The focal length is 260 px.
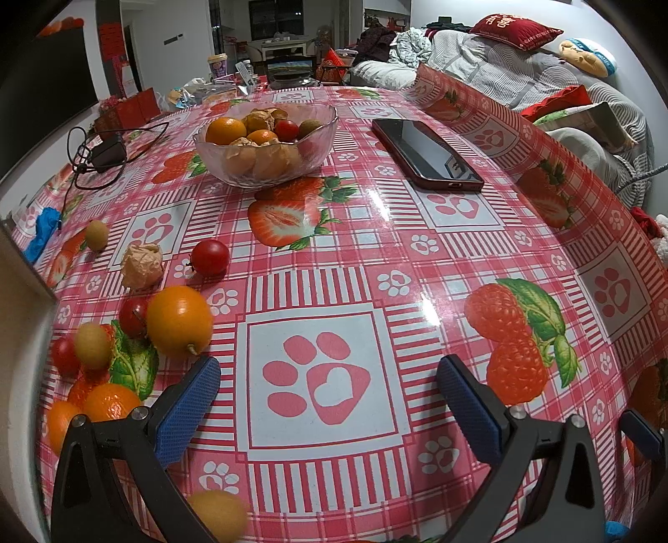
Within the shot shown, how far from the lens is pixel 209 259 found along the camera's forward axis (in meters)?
0.131

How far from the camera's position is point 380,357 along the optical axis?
11.4 centimetres

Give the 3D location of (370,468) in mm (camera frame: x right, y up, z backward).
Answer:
(18, -75, -84)

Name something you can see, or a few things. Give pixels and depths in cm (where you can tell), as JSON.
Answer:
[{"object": "counter", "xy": [417, 272], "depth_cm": 14.3}, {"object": "clear glass bowl", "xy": [267, 144]}, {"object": "sofa", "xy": [501, 70]}]

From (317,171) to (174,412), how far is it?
0.670ft

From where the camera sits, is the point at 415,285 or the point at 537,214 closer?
the point at 415,285

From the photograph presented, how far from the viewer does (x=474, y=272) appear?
0.142m

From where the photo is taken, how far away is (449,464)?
8.2cm

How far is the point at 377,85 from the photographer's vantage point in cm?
142.0

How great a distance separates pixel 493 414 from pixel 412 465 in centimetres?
4.5

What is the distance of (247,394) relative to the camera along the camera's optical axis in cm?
10.3

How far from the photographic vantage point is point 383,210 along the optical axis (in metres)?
0.174

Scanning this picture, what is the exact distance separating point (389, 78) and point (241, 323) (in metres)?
1.868

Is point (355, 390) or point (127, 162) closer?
point (355, 390)

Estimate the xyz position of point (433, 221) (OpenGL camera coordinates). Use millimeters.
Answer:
(76, 46, -170)

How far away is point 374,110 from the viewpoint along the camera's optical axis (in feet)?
1.075

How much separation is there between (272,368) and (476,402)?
0.283 ft
